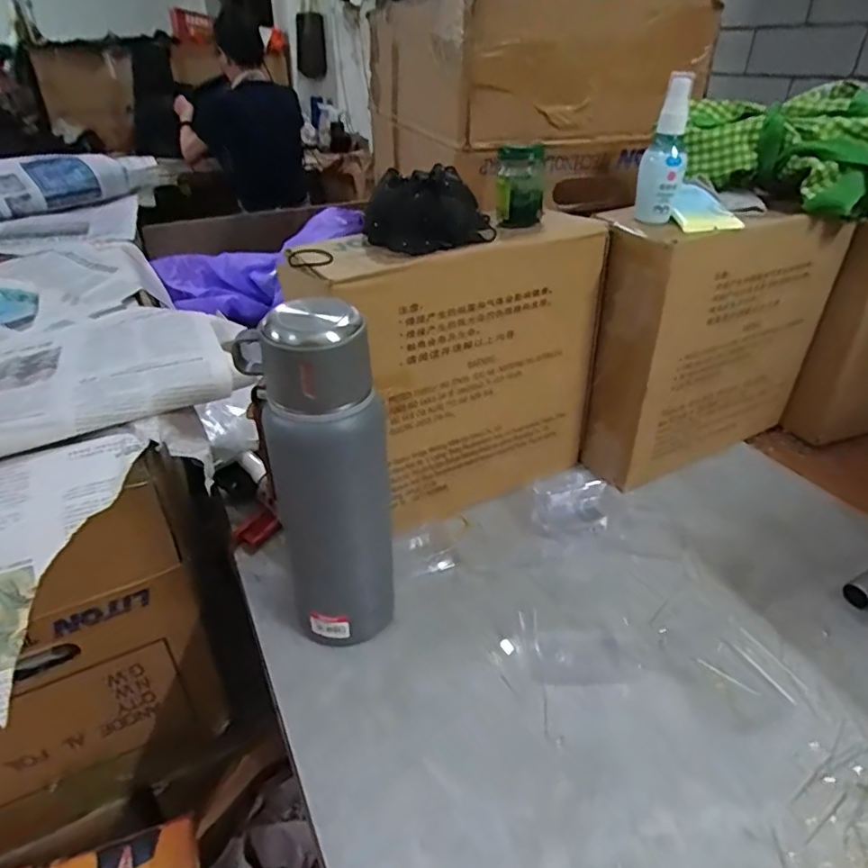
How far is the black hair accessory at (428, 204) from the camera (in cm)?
50.3
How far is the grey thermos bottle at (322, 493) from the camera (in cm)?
43.6
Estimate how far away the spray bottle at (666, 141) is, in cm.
53.2
